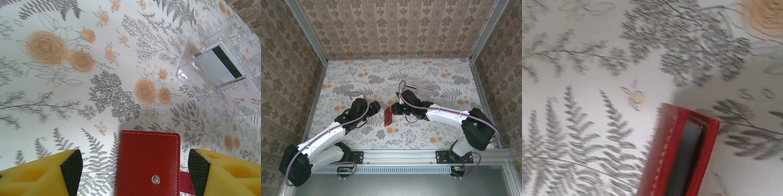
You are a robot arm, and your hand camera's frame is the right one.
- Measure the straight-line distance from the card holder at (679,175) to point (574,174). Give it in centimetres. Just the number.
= 9
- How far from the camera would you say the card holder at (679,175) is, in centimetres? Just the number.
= 17
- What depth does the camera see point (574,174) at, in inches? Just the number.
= 9
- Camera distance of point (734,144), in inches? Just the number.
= 7
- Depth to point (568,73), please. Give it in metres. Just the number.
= 0.25
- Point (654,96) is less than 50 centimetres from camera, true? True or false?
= true
